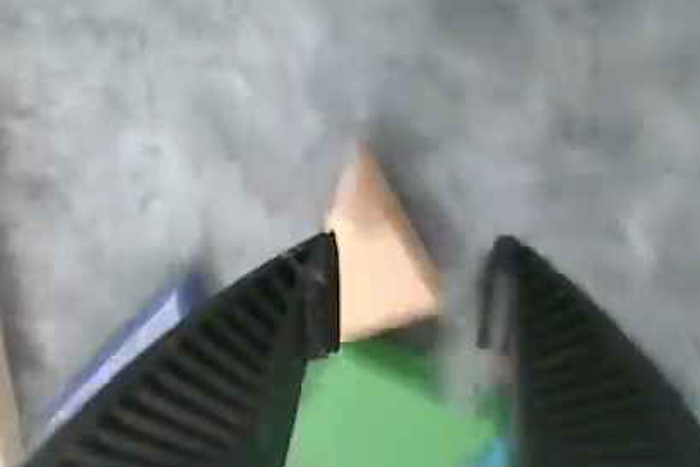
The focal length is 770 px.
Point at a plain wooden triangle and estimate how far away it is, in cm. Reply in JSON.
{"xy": [389, 274], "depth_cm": 13.5}
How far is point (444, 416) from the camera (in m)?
0.145
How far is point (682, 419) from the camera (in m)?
0.087
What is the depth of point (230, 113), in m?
0.131
